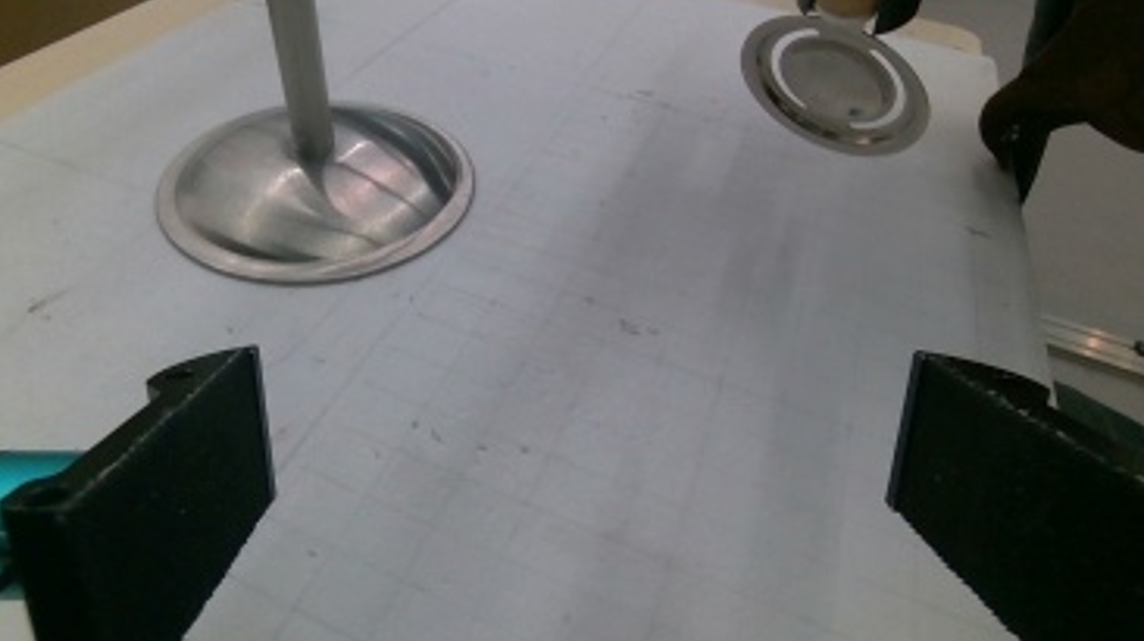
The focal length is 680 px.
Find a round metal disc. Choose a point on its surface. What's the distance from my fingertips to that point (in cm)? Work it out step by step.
Where the fingertips would meet: at (570, 385), depth ≈ 11.4 cm
Round metal disc: at (832, 82), depth ≈ 25.8 cm
Ahead = object depth - fingertip depth = 25.8 - 11.4 = 14.4 cm
Right of the fingertips ≈ 11.3 cm
Down from the fingertips ≈ -10.6 cm
Distance = √(ahead² + right² + down²) = √(14.4² + 11.3² + (-10.6)²) = 21.2 cm
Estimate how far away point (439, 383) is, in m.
0.252
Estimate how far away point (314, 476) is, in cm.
22.2
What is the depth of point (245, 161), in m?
0.330
